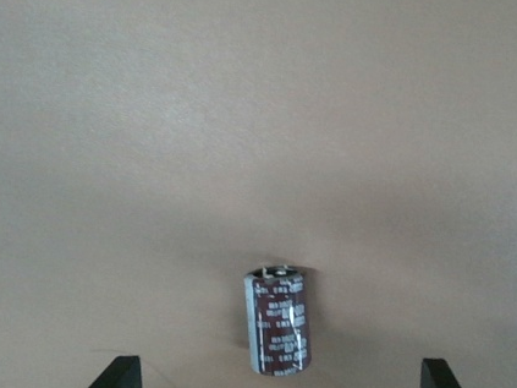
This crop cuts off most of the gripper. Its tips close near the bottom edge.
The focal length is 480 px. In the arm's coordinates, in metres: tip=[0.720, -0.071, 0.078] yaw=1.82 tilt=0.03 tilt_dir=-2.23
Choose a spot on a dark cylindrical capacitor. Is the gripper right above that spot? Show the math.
Dark cylindrical capacitor: at (278, 327)
Where the gripper would land: (290, 332)
Error right in the image ≈ -0.006 m
Error up in the image ≈ 0.002 m
Image right, in the arm's axes = (cos(yaw), sin(yaw)) = (cos(1.82), sin(1.82)) = (-0.247, 0.969)
Image up, in the arm's axes = (-sin(yaw), cos(yaw)) = (-0.969, -0.247)
Move = error right · image right + error up · image up = -0.006 · (-0.247, 0.969) + 0.002 · (-0.969, -0.247) = (0.000, -0.006) m
New position = tip + move = (0.720, -0.071) + (0.000, -0.006) = (0.720, -0.077) m
Length of the move = √(0.000² + (-0.006)²) = 0.006 m
Lined up (within 0.02 m)? 0.006 < 0.02, so yes
